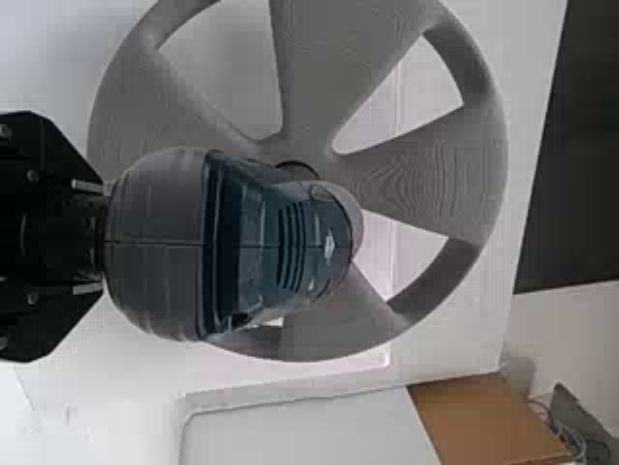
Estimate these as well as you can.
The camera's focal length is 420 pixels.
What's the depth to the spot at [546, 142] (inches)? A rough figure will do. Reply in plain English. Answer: 45 inches, roughly.
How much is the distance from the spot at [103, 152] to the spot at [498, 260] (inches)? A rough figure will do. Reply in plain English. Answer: Approximately 46 inches.
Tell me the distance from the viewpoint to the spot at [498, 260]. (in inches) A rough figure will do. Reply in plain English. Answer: The camera is 48 inches from the spot at [498, 260].
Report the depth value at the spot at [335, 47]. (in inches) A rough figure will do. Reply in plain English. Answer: Estimated at 10 inches.
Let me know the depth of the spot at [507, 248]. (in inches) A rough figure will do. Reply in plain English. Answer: The camera is 47 inches from the spot at [507, 248].
